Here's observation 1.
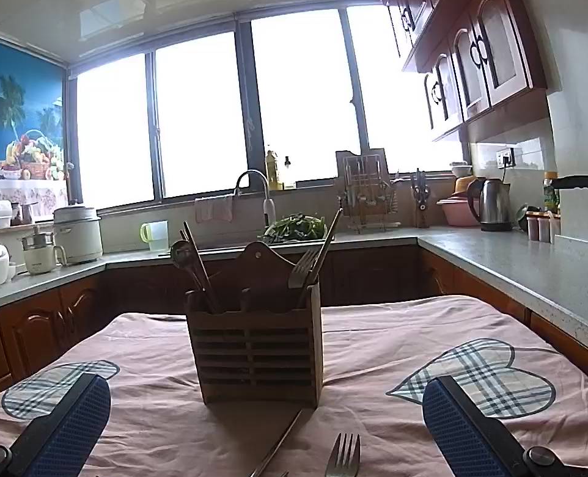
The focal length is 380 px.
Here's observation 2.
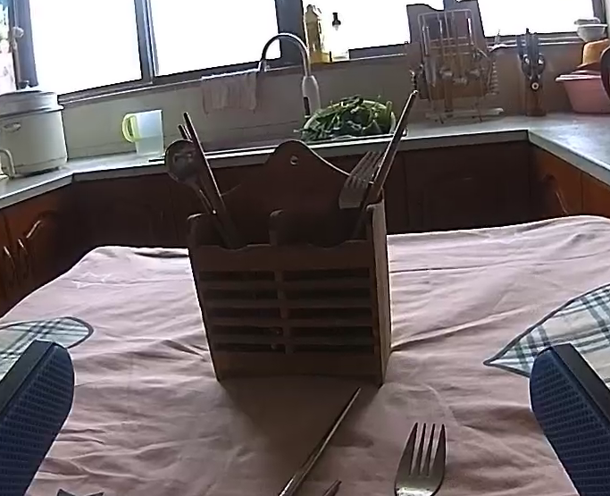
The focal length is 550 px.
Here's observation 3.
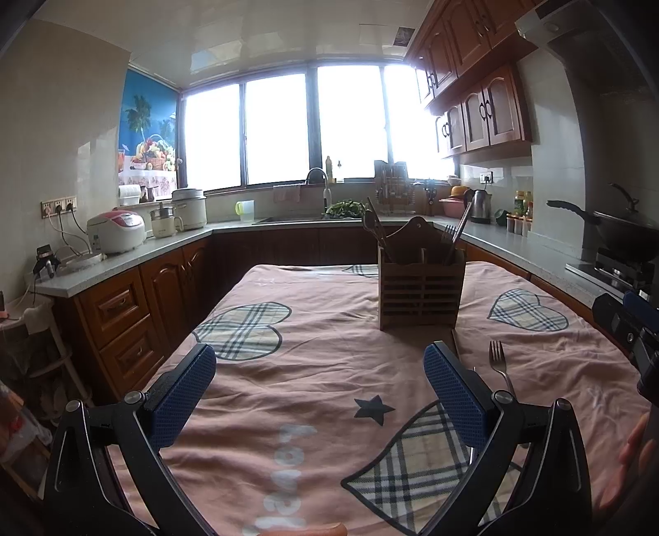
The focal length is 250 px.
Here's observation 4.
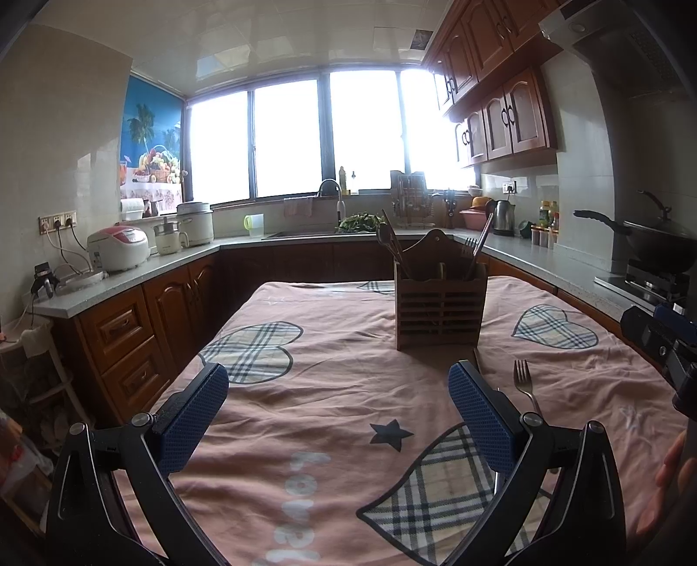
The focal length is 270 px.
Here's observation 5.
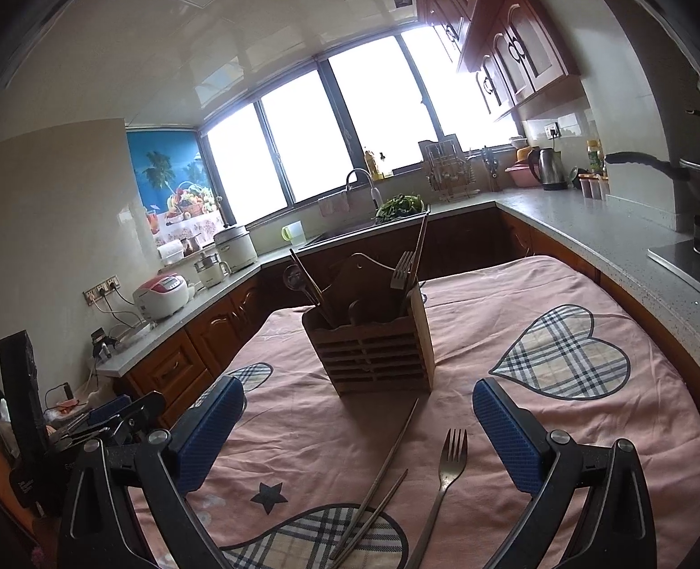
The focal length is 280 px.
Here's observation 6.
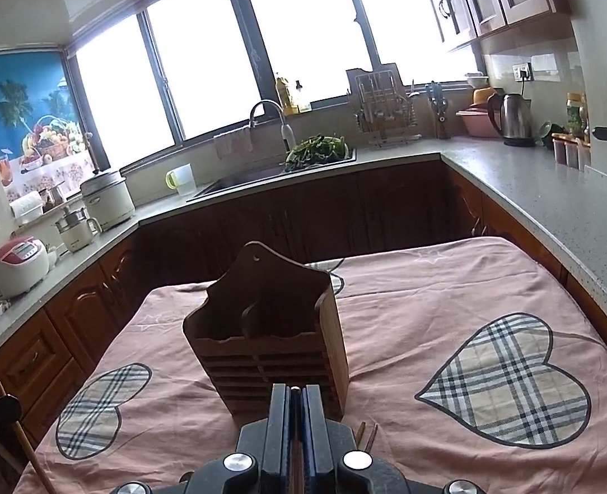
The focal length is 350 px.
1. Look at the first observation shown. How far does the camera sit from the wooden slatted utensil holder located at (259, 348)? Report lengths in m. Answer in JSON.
{"result_m": 0.40}
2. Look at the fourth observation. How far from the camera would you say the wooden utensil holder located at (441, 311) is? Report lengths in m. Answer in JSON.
{"result_m": 0.39}
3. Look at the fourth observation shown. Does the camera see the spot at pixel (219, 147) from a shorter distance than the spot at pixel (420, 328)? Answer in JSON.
{"result": false}
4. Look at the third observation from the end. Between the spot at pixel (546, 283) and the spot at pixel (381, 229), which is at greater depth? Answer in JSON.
{"result": "spot at pixel (546, 283)"}
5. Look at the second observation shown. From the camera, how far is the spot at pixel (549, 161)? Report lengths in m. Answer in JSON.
{"result_m": 1.20}
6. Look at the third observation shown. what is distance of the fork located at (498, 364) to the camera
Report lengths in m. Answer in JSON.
{"result_m": 0.27}
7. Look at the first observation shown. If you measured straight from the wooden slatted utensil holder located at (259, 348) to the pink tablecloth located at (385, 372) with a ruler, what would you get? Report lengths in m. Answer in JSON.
{"result_m": 0.17}
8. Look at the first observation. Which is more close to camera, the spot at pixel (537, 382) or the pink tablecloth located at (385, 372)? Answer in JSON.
{"result": "spot at pixel (537, 382)"}
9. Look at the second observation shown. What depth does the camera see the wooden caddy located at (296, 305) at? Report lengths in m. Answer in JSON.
{"result_m": 0.41}
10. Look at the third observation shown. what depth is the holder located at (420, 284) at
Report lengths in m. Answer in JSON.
{"result_m": 0.38}
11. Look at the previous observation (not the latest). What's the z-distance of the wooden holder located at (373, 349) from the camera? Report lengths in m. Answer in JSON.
{"result_m": 0.34}
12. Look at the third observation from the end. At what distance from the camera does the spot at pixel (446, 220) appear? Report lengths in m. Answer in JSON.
{"result_m": 1.76}
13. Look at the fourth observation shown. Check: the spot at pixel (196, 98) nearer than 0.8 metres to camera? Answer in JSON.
{"result": false}
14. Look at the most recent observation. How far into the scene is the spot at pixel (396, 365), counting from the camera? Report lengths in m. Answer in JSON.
{"result_m": 0.38}
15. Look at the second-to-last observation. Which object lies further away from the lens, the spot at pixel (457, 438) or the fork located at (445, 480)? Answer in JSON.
{"result": "spot at pixel (457, 438)"}
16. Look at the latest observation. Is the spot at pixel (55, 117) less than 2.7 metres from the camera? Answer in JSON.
{"result": true}
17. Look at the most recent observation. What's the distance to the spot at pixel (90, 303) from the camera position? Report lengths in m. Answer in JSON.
{"result_m": 1.19}
